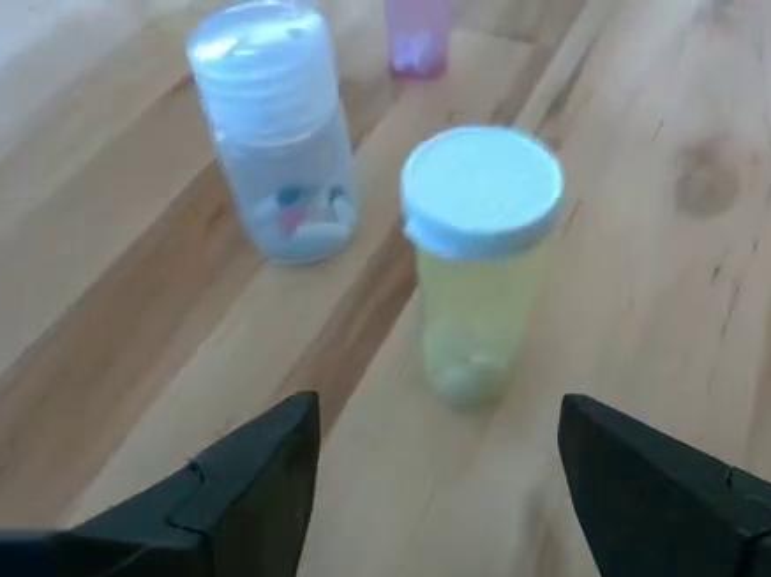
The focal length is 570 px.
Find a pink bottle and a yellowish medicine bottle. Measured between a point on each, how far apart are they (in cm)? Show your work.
Pink bottle: pixel (427, 62), depth ≈ 21.0 cm
Yellowish medicine bottle: pixel (484, 175), depth ≈ 9.2 cm
Gap across the image ≈ 7.2 cm
Depth gap = 21.0 - 9.2 = 11.8 cm
Total distance = √(gap across the image² + depth gap²) = √(7.2² + 11.8²) = 13.8 cm
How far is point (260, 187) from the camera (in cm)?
14.2
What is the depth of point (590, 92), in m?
0.206
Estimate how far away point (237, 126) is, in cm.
12.8
